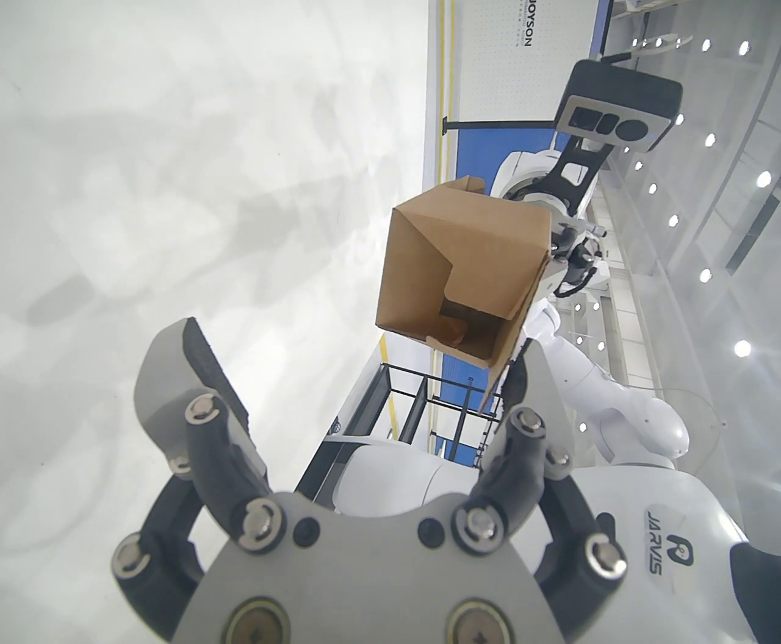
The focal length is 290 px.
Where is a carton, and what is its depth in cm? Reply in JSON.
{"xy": [465, 263], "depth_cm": 15.0}
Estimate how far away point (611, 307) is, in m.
5.068
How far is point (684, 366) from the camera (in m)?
3.791
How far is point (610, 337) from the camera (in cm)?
488.1
